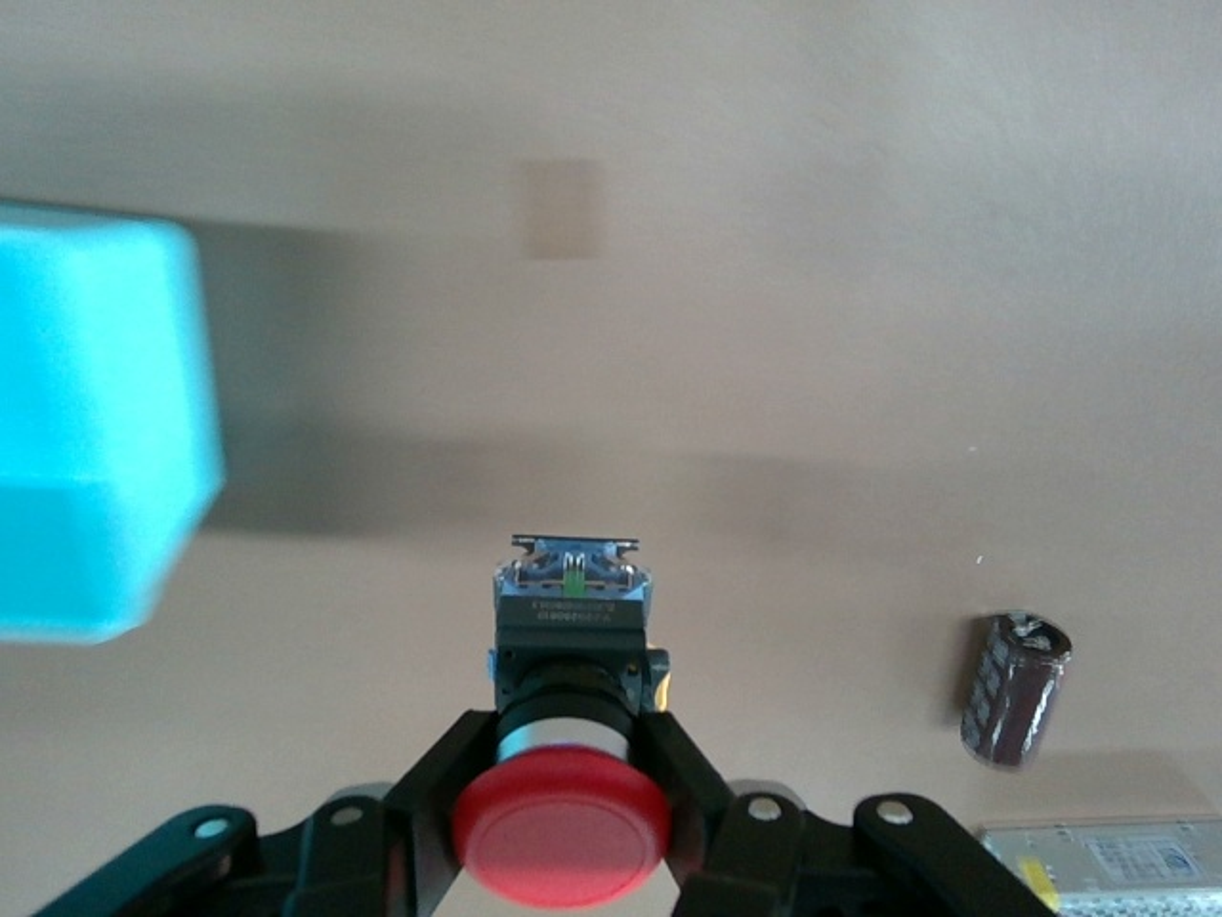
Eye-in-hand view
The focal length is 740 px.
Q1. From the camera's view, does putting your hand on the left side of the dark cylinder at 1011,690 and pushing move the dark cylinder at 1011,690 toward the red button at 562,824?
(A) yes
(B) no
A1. (B) no

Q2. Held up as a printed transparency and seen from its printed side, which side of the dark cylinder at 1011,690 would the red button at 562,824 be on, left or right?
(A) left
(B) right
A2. (A) left

